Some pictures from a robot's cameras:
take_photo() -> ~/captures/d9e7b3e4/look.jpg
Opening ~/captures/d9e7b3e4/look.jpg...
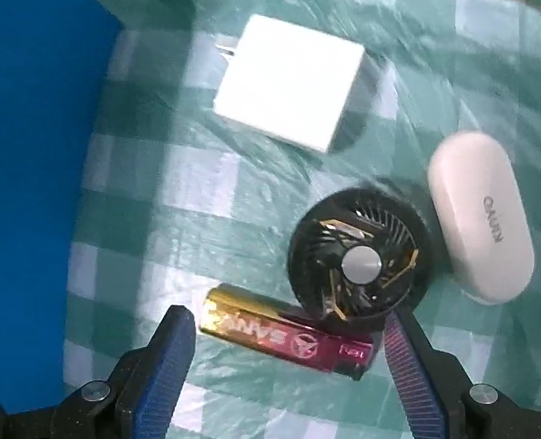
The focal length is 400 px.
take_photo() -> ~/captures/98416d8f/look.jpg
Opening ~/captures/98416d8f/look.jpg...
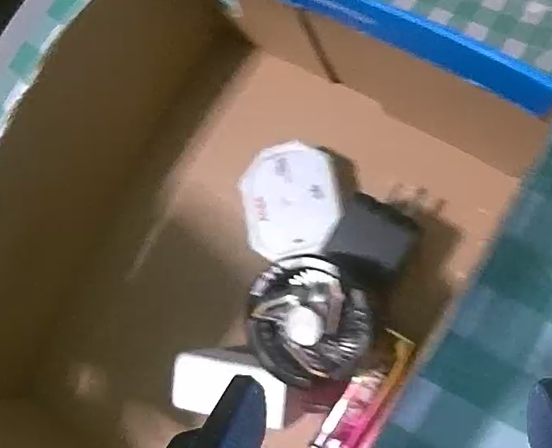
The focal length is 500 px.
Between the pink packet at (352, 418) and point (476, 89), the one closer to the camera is point (476, 89).
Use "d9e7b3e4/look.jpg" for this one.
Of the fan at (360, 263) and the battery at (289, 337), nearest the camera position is the fan.
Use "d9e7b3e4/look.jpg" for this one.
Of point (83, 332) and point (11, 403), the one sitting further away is point (83, 332).
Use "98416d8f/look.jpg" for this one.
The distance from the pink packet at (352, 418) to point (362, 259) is 87 mm.
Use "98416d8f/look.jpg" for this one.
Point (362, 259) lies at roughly 228 mm from the camera.
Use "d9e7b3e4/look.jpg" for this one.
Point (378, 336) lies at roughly 174 mm from the camera.
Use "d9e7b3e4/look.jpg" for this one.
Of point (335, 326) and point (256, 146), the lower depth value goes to point (335, 326).
